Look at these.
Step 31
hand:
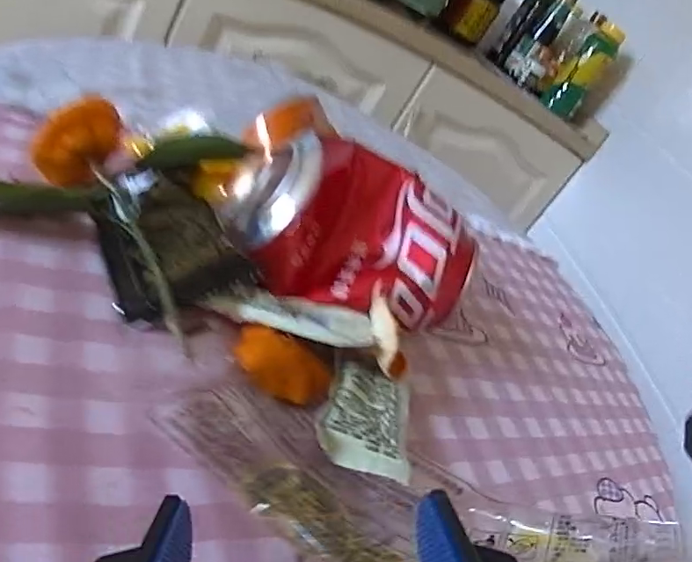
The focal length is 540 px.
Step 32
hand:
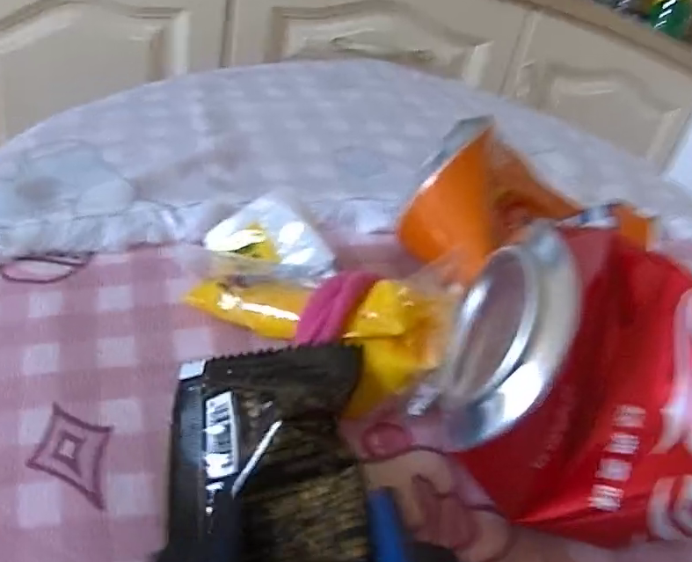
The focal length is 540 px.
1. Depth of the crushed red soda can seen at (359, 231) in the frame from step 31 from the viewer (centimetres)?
about 25.3 centimeters
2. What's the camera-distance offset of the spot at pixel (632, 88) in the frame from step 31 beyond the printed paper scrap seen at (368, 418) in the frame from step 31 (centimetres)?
about 78.5 centimeters
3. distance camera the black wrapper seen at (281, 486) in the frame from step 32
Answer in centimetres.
about 11.3 centimeters
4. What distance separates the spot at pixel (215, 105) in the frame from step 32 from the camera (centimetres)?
about 29.4 centimeters
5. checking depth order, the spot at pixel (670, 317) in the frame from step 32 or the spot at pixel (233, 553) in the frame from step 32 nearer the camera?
the spot at pixel (233, 553) in the frame from step 32
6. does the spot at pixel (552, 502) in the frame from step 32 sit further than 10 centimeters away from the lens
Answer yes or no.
yes
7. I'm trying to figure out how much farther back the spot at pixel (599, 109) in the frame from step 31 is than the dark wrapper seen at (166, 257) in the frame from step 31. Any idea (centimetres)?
about 85.2 centimeters
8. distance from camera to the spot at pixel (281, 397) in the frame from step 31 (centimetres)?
about 19.7 centimeters
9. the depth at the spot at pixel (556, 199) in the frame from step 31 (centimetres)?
about 111.3 centimeters
